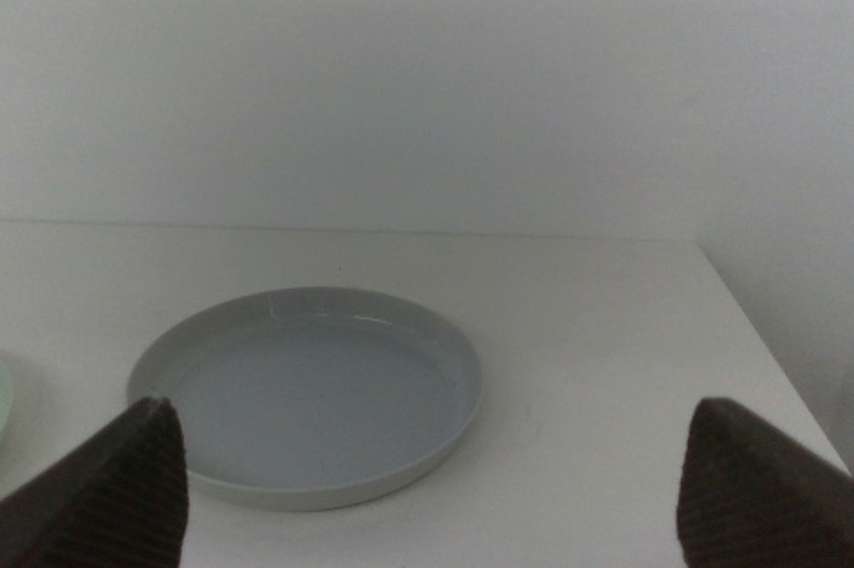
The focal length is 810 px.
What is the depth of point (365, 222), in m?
0.654
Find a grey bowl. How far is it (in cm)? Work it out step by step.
Position in the image: (316, 379)
Edges: (129, 398), (477, 398)
Span in the image = 477 − 129 = 348 px
Real span ≈ 18.3 cm
Distance from the camera = focal length × real span ÷ span in the image = 810 × 18.3 ÷ 348 = 42.6 cm
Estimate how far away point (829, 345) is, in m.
0.677
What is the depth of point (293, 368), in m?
0.470
